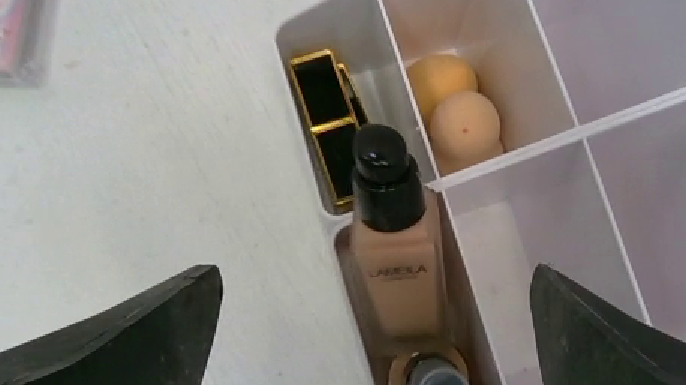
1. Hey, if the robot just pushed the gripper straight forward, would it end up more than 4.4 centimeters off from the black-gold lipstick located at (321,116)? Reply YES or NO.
YES
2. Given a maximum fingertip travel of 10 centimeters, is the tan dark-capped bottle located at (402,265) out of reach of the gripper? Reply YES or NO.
NO
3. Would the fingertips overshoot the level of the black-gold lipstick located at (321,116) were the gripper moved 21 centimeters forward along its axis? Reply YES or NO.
YES
